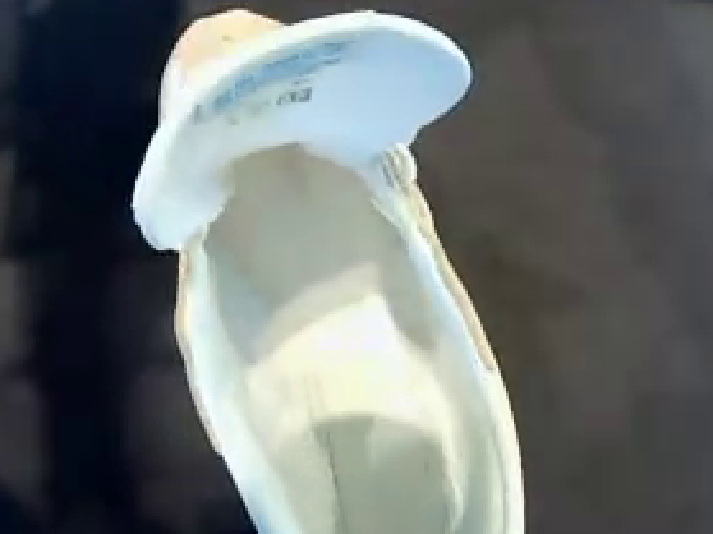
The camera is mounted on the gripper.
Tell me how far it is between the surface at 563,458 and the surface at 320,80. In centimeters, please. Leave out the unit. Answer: 20.2
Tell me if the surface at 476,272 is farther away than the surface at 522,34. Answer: no
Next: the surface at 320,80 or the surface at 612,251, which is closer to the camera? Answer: surface at 320,80
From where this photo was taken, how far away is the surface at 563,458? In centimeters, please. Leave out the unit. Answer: 22.9
